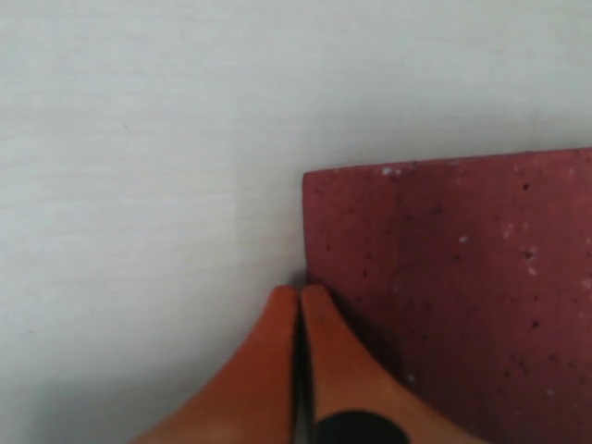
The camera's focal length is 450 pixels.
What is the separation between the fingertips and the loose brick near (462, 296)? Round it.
2 inches.

